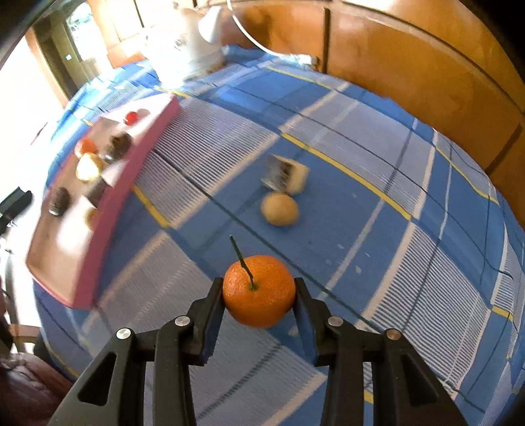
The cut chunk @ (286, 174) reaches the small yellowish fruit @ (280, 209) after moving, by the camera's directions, 0 inches left, 1 inch down and 0 inches back.
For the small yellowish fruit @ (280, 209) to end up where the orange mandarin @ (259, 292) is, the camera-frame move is 1 inch left, 2 inches down and 2 inches back.
